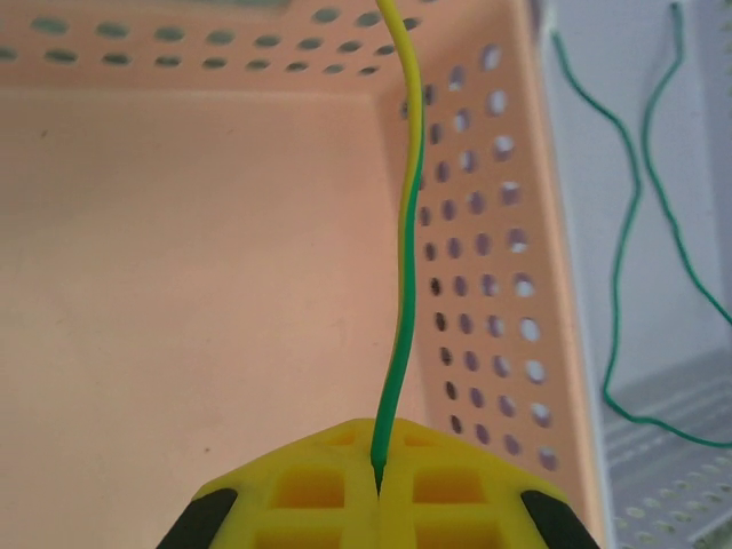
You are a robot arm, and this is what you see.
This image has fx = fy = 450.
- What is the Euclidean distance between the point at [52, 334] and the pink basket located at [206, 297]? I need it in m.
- Approximately 0.05 meters.
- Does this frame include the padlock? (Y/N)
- N.
